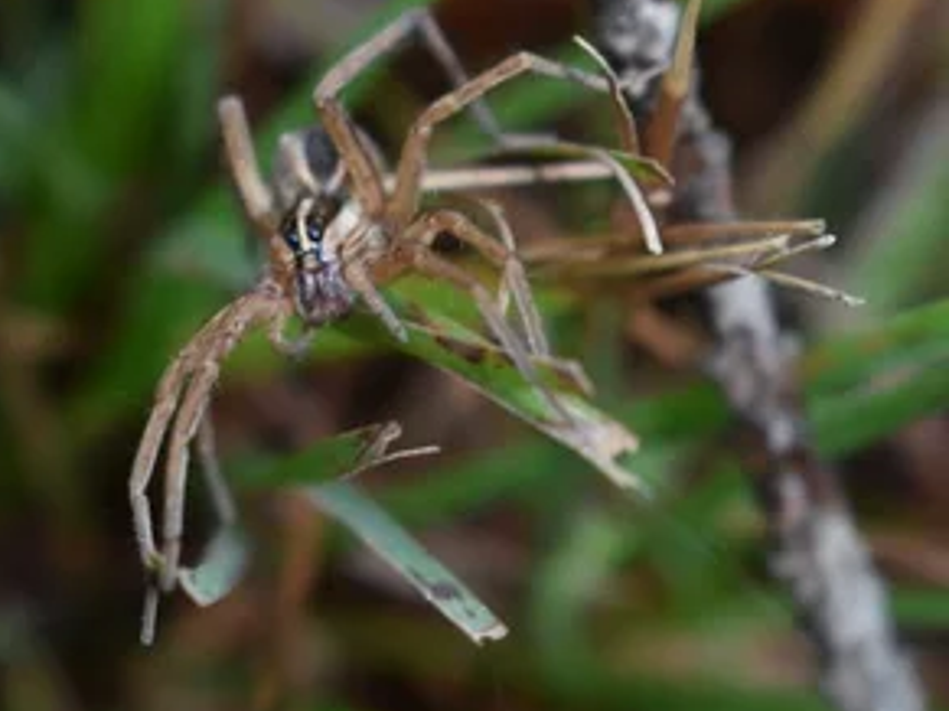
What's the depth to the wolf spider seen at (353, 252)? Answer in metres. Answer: 0.20 metres.
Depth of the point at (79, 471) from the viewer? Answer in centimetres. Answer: The depth is 28 centimetres.
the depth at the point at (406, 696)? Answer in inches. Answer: Its depth is about 11 inches.
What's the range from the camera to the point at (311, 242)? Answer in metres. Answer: 0.20 metres or so.
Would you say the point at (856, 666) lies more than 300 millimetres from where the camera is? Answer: No.
